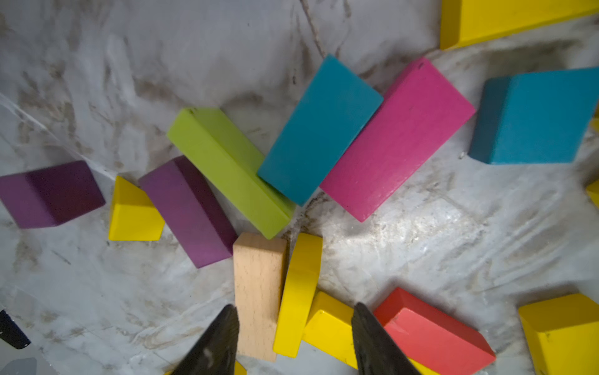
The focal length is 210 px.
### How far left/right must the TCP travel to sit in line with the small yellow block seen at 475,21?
0.059 metres to the right or so.

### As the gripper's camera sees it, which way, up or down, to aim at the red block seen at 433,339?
Down in the wrist-cam view.

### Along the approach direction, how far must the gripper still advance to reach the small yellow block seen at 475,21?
0.024 metres forward.

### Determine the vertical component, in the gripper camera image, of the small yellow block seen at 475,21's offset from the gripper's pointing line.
Jog 0.105 metres up.

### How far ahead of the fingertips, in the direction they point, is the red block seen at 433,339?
The red block seen at 433,339: 0.008 metres.

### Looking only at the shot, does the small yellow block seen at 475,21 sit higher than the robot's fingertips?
Yes.

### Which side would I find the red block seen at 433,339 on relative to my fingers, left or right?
I'm going with right.

